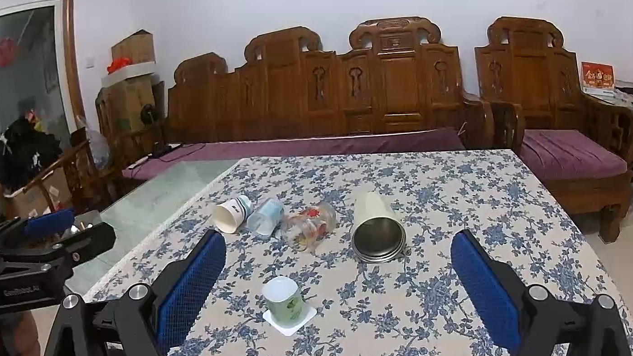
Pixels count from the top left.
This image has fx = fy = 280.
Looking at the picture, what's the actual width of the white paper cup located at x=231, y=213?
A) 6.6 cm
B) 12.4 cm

A

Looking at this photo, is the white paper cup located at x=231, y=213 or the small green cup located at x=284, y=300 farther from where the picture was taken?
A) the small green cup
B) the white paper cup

B

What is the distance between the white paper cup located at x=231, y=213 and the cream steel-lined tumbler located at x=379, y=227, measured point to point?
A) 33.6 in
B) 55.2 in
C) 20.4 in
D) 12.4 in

D

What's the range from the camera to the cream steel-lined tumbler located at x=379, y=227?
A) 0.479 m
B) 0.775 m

A

